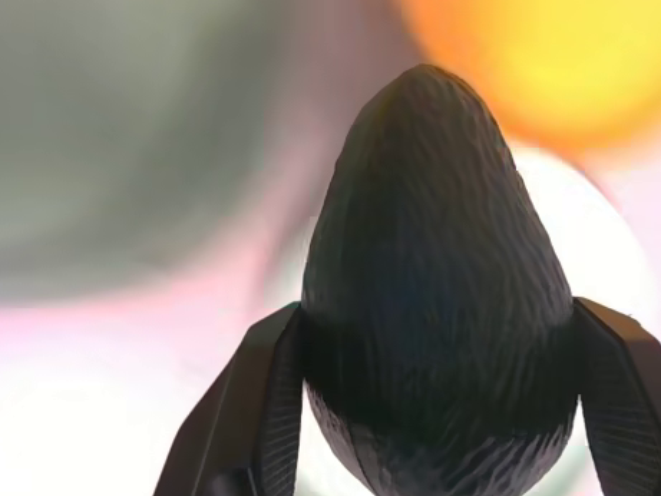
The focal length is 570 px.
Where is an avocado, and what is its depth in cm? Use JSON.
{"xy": [440, 372], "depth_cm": 9.9}
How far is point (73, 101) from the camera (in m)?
0.173
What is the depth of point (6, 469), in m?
0.194
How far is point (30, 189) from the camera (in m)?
0.175
